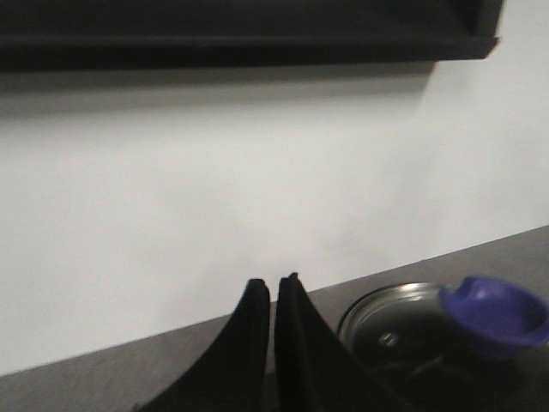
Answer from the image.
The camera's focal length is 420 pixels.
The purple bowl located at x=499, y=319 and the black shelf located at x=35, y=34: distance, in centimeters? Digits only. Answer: 32.8
